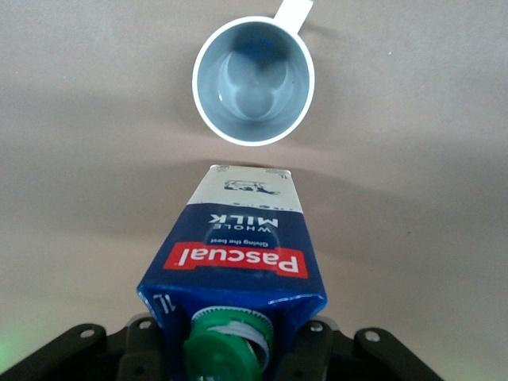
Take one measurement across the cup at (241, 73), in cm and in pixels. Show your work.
Actual size ≈ 7.8 cm
Edge pixels: (192, 74), (313, 72)
Size in pixels = √((313 − 192)² + (74 − 72)²) = 121 px
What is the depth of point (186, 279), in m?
0.116
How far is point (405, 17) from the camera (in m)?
0.270
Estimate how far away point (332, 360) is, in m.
0.105
